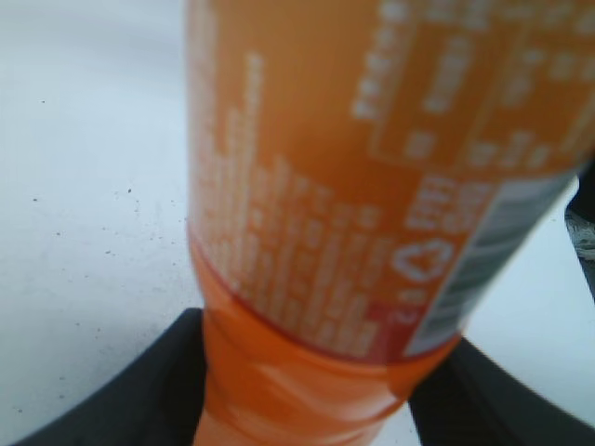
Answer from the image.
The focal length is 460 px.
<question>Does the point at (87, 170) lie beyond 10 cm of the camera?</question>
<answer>yes</answer>
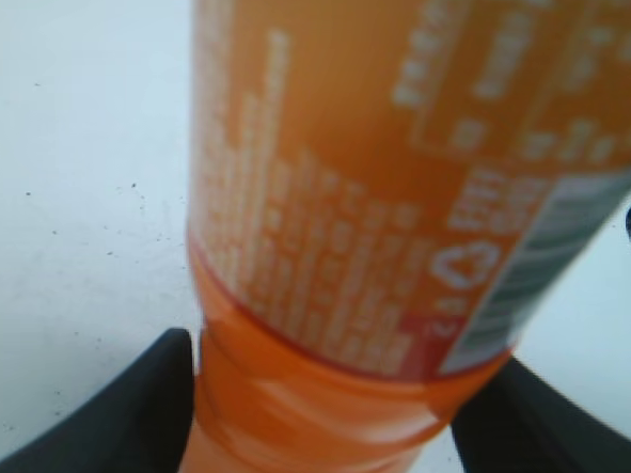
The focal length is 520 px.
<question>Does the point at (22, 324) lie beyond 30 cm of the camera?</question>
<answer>no</answer>
